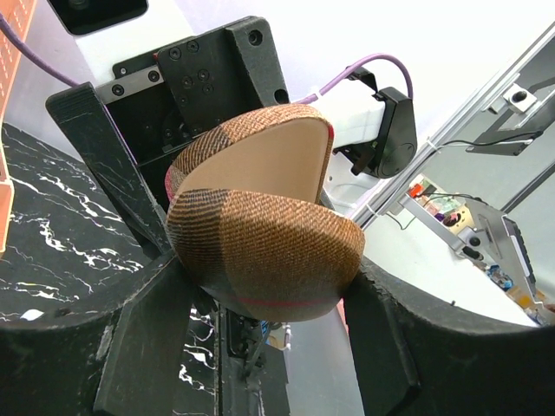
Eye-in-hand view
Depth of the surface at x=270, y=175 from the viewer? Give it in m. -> 0.118 m
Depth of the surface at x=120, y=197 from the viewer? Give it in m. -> 0.161 m
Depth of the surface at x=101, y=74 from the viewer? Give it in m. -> 0.177 m
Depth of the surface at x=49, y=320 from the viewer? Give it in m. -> 0.067 m
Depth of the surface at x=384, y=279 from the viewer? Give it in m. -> 0.102 m
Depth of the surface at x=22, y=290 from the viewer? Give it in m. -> 0.391 m
